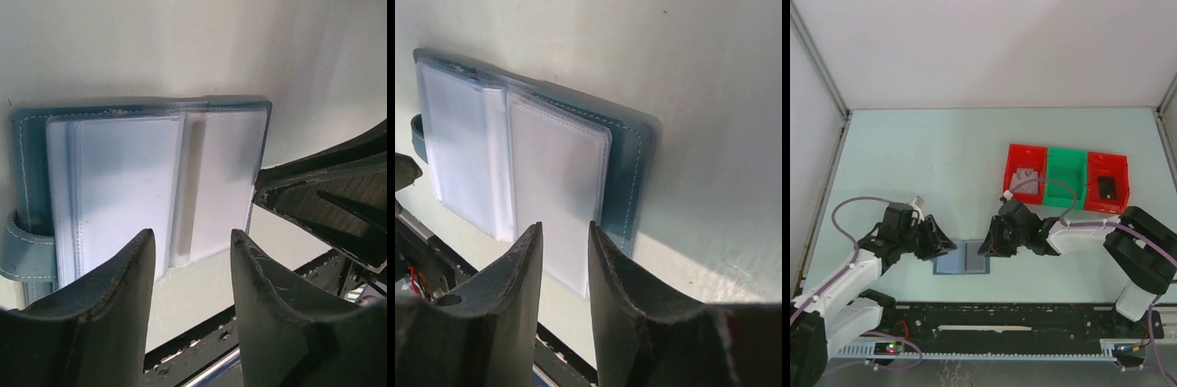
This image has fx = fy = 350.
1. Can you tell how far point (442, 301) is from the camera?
~72 millimetres.
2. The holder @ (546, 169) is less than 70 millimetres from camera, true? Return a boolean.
False
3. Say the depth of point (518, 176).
~174 millimetres.
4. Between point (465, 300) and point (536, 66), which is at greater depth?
Point (536, 66).
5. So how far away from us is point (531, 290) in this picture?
~102 millimetres.
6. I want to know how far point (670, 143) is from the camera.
~125 millimetres.
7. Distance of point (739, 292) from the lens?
~133 millimetres.
